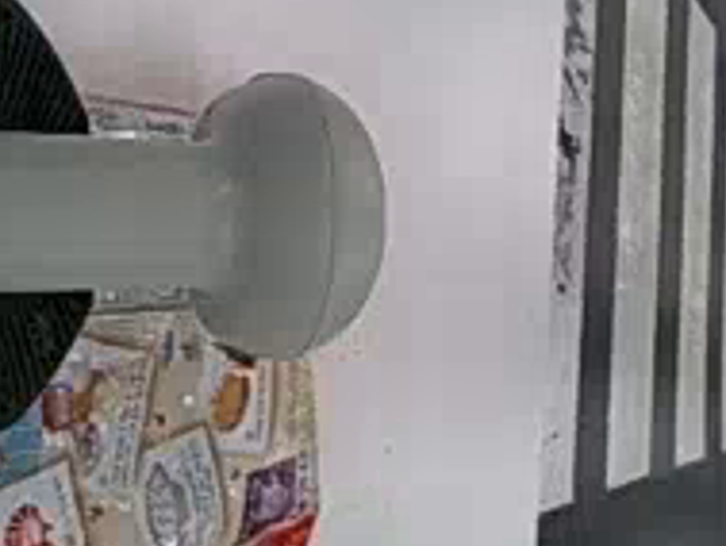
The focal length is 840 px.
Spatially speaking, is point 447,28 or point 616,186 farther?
point 616,186

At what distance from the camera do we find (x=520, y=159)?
561mm

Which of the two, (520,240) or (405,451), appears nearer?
(405,451)

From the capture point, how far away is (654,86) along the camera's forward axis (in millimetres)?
3492

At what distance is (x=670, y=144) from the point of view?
3.73 metres

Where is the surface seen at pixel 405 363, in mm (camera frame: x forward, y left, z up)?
(450, -22, -47)

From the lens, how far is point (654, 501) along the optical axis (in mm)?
3597

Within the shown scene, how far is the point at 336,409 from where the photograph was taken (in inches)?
15.83

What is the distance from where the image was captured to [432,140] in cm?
46.7

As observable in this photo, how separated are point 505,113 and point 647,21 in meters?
3.21

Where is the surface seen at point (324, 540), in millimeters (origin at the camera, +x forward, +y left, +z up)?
(399, 18, -123)

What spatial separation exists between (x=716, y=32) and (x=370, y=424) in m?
4.65

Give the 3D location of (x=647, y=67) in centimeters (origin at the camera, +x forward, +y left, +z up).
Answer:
(341.8, -117.7, 85.5)

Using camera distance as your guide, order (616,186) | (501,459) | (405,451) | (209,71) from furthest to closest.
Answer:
(616,186)
(501,459)
(405,451)
(209,71)

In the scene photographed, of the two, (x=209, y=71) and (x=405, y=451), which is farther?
(x=405, y=451)

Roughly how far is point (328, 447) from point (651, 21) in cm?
347.6

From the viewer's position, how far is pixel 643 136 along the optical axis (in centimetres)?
336.5

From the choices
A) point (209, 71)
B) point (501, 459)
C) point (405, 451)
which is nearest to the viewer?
point (209, 71)

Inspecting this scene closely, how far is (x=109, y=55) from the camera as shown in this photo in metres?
0.29

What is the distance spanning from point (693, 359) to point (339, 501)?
4.01m

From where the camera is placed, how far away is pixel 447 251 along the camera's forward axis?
19.01 inches

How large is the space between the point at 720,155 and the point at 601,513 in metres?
2.43

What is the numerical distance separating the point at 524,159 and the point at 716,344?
4.33m
